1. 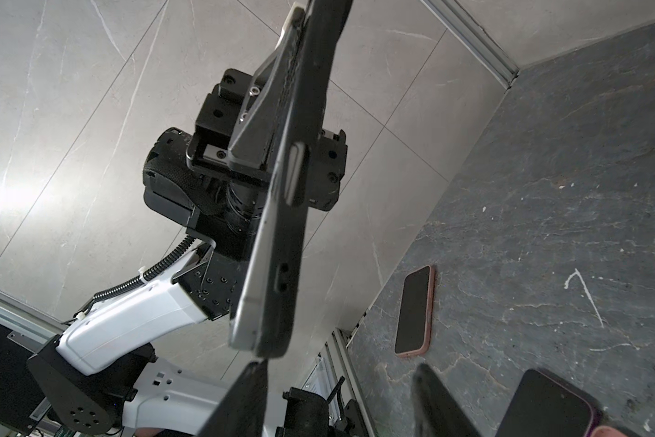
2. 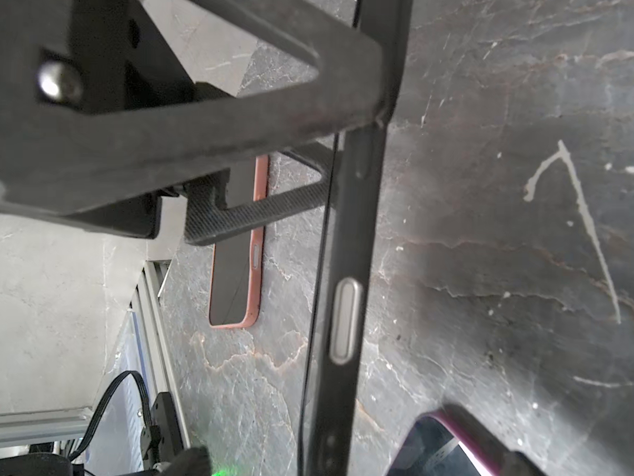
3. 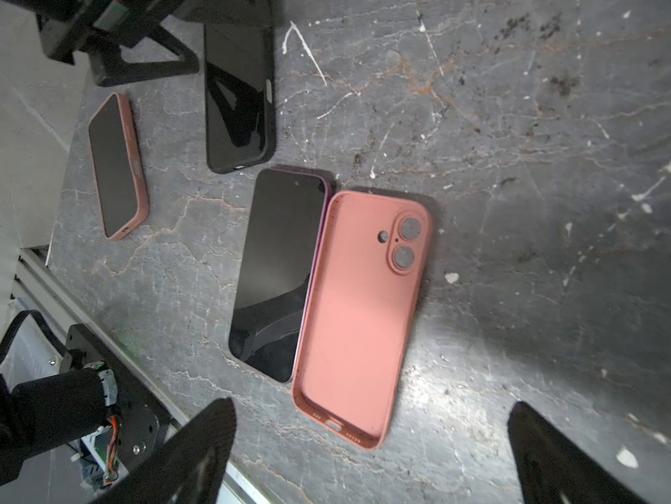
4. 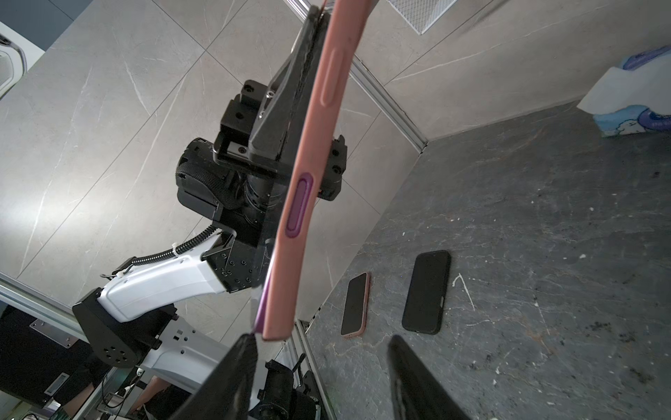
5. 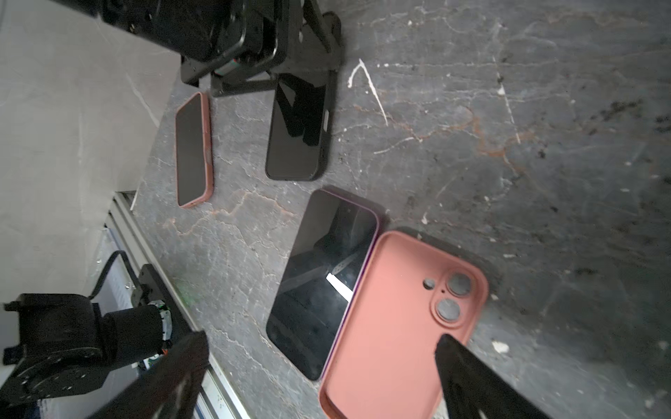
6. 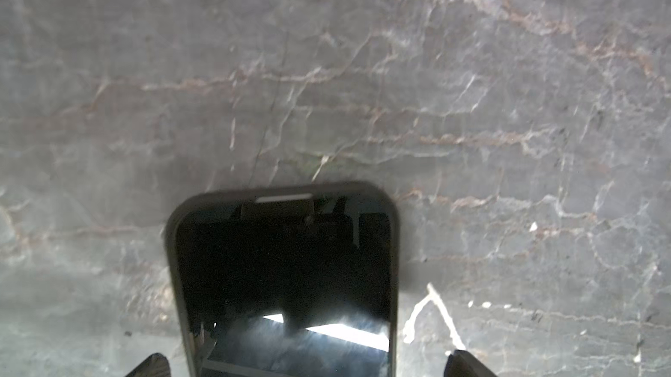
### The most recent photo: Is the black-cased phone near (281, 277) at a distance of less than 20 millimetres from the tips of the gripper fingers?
no

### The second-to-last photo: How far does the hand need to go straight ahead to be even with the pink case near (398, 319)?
Around 58 millimetres forward.

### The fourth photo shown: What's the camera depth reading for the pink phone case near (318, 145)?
That's 81 millimetres.

